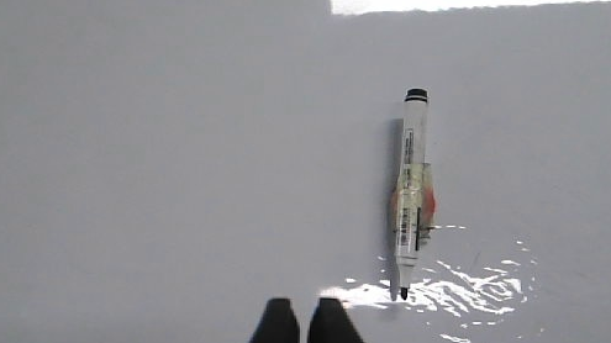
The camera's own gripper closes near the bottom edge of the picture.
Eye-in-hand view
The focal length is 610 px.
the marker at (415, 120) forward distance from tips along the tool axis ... 286 millimetres
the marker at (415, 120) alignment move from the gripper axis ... Right 77 millimetres, then down 38 millimetres
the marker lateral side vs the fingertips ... Right
